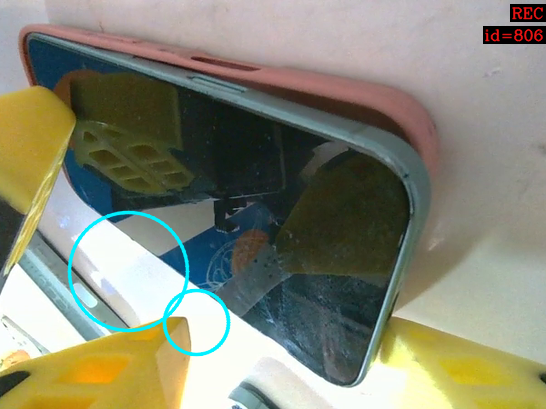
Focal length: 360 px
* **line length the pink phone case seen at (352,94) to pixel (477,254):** 0.045 metres
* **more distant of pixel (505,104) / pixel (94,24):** pixel (94,24)
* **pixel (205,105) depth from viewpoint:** 0.085 metres
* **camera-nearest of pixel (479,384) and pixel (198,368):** pixel (479,384)
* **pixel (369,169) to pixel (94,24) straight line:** 0.109 metres
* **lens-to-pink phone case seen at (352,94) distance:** 0.072 metres
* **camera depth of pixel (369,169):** 0.067 metres
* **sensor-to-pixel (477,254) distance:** 0.078 metres
